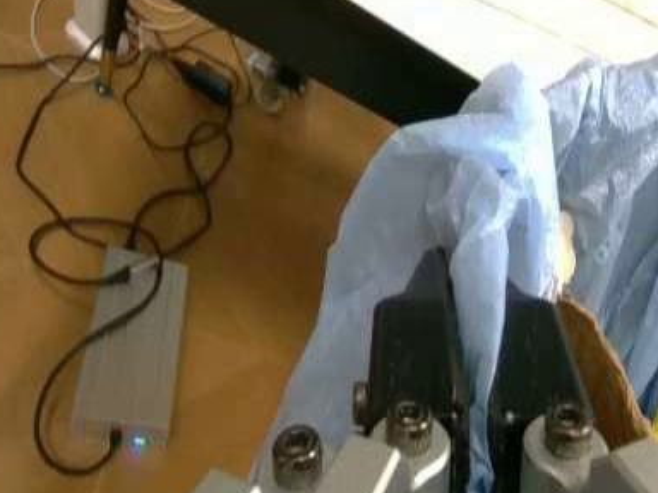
[request] How much distance separates the camera from point (5, 291)?
[reply] Roughly 967mm from the viewpoint.
[request] What's the z-distance of point (607, 228) from the camera?
[reply] Point (607, 228) sits about 182mm away.
[request] Is point (177, 401) in excess of 1700mm from the lens? Answer yes or no.
[reply] no
[request] Point (504, 344) and point (324, 17): distance?
[reply] Best guess: 179mm.
[request] Please tell me the depth of point (508, 476) as seen from the camera.
[reply] Maybe 93mm.
[request] How do point (504, 344) and point (324, 17) compare, which is closer to the camera?
[reply] I'd say point (504, 344).
[request] How far into the scene is point (119, 276), counting from the camera?
[reply] The camera is 995mm from point (119, 276).
